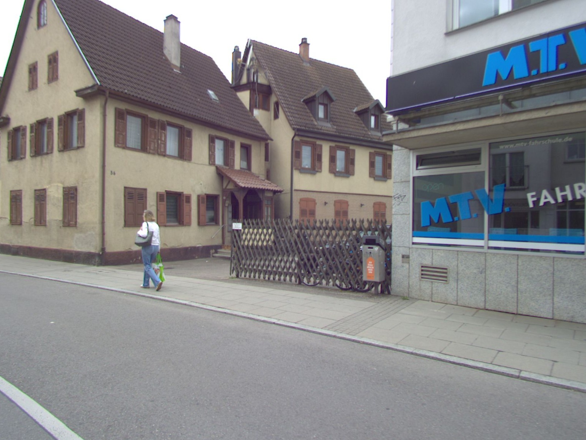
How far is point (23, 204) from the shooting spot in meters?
14.9

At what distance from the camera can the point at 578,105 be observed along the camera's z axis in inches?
197

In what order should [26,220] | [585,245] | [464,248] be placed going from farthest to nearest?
[26,220]
[464,248]
[585,245]

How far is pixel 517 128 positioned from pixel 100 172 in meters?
11.6

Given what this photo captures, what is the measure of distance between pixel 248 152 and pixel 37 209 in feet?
32.4

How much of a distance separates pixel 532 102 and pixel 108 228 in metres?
12.0

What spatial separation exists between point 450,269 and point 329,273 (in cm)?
259

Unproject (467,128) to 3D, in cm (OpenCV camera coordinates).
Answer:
(270, -139, 619)

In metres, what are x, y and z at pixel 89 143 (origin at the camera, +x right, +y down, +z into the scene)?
(-7.03, -2.55, 12.52)

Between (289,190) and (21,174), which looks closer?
(21,174)

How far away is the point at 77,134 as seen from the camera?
42.2 ft

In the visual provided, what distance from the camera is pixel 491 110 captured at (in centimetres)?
555

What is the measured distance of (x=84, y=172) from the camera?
41.5 feet

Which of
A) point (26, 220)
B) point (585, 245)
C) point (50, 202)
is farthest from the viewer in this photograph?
point (26, 220)

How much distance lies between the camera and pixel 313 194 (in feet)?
66.9

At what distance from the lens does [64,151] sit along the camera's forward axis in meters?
13.4

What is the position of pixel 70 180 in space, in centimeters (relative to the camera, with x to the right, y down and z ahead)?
(-804, -139, 1309)

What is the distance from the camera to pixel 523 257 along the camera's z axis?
20.5 feet

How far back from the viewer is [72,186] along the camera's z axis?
42.8ft

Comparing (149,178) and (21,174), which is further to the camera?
(21,174)

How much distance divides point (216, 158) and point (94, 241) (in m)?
7.25

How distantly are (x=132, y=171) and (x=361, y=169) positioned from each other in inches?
527

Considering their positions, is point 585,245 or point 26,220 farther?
point 26,220
